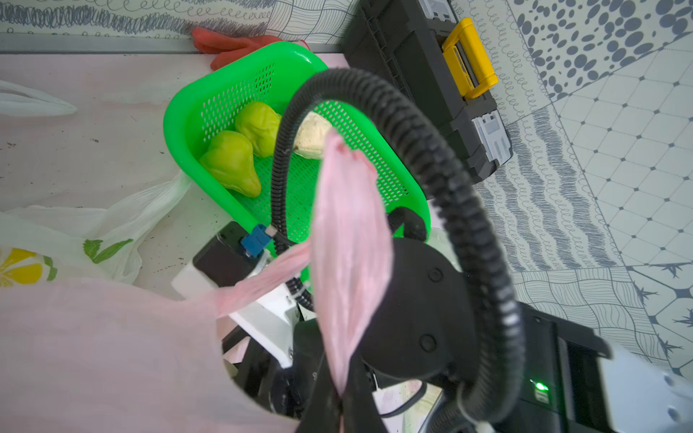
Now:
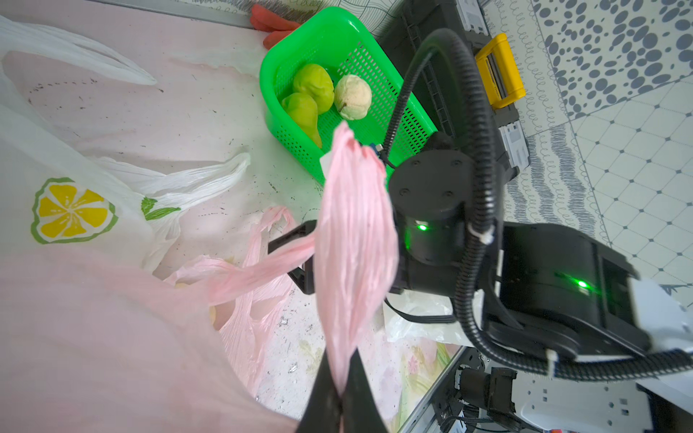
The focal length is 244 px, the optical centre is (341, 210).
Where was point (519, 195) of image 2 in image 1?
[508, 184]
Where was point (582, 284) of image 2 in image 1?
moved
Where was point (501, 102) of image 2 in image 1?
[474, 92]
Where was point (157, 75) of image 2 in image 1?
[88, 124]
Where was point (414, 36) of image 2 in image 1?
[377, 34]
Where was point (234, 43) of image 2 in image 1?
[177, 72]
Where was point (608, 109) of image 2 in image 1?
[591, 87]
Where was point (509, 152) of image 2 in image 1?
[485, 145]
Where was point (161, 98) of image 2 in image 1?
[96, 149]
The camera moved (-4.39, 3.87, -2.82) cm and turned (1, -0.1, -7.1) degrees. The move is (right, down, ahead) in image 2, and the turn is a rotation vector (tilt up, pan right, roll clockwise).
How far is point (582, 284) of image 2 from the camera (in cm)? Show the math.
Match in image 1: it moved, so can't triangulate
Depth: about 13.0 cm
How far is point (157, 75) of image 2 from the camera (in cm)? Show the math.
Match in image 1: (88, 124)
Lens distortion: small, but non-square pixels can throw off triangulation
Depth: about 31.5 cm
